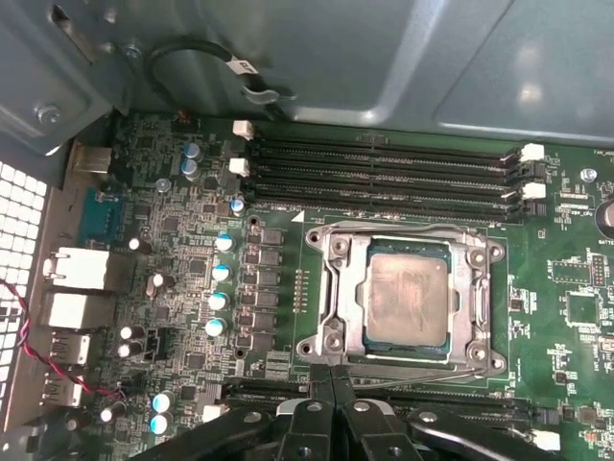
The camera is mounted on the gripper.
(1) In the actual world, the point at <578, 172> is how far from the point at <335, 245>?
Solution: Around 14.1 cm
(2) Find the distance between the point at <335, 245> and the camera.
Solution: Around 19.0 cm
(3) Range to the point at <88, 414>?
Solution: Around 17.7 cm
